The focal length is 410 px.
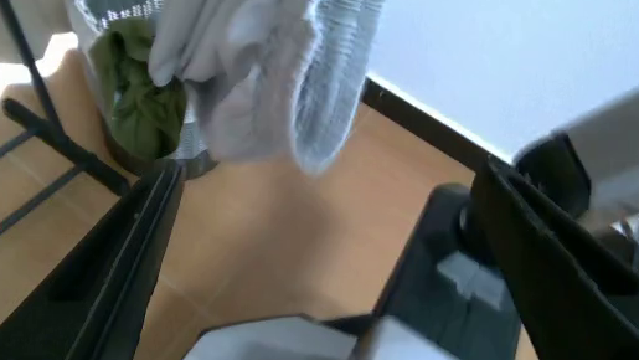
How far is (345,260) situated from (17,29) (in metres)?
0.810

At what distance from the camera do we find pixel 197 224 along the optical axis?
941 mm

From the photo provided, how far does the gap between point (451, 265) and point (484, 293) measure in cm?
4.3

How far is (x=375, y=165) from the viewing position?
1177 millimetres

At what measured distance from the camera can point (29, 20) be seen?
98.3cm

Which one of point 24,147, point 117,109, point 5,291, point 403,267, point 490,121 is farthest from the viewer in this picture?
point 490,121

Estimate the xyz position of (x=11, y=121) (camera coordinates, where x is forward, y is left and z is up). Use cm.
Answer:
(95.5, 75.9, 14.6)

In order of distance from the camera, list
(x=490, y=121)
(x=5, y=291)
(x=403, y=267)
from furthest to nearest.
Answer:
(x=490, y=121)
(x=5, y=291)
(x=403, y=267)

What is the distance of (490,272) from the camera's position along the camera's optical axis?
0.437 meters

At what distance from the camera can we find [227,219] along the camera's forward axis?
0.967 m

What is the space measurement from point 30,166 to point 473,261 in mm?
969

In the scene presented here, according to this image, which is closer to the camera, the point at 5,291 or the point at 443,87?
the point at 5,291

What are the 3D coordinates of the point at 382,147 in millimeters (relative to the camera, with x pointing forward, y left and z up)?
(1221, -186, 97)

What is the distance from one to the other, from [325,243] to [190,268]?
326mm

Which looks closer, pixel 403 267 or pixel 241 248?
pixel 403 267

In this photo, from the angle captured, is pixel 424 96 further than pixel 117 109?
Yes

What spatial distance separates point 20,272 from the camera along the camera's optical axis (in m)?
0.777

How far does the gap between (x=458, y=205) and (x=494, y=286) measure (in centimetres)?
9.7

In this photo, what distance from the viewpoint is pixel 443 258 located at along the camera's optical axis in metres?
0.433

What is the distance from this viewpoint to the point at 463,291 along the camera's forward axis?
41.7 cm

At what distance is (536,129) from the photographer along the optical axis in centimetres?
108.8

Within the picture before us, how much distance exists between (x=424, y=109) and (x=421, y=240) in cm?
84.6

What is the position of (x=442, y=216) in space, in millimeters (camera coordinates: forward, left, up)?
(466, -139, -42)
